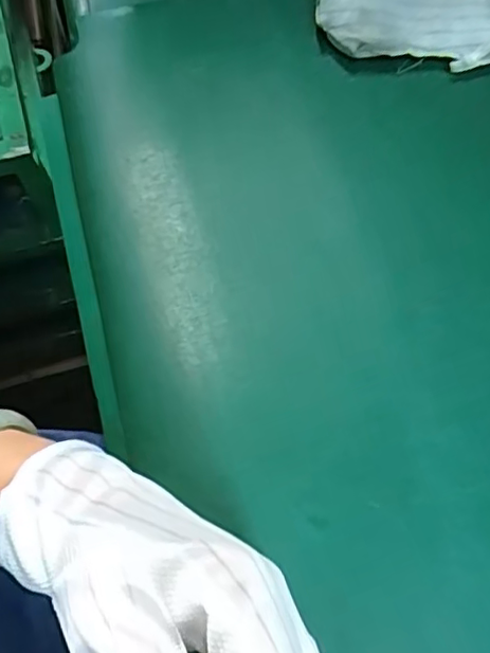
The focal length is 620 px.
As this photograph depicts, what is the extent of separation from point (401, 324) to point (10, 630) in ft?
0.83

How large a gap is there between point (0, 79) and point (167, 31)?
206 mm

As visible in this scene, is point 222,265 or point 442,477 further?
point 222,265

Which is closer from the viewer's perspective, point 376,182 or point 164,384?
point 164,384

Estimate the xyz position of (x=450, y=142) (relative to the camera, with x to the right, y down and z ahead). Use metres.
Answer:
(0.120, -0.107, 0.357)

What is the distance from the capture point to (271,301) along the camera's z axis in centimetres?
31.5

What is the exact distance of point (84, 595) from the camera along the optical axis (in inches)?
7.47

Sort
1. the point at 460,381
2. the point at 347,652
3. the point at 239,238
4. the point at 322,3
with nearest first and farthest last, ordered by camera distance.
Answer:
the point at 347,652
the point at 460,381
the point at 239,238
the point at 322,3

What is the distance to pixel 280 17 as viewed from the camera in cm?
39.5

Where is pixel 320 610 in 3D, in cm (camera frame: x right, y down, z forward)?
(3.2, 12.0, 26.4)

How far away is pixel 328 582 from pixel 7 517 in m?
0.14

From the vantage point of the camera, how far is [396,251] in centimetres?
32.7

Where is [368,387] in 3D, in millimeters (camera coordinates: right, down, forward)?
(59, 29, 296)

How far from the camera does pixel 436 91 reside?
369mm

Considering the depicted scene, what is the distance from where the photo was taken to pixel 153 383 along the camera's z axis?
30.1 centimetres

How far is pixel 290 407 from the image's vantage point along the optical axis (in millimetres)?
293

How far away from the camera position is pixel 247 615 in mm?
186

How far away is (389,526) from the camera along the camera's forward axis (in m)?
0.27

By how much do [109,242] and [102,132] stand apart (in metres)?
0.07

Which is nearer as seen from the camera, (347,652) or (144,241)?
(347,652)

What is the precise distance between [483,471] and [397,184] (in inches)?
6.29

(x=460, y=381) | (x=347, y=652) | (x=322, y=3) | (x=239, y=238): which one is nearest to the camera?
(x=347, y=652)

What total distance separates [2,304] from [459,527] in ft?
1.97
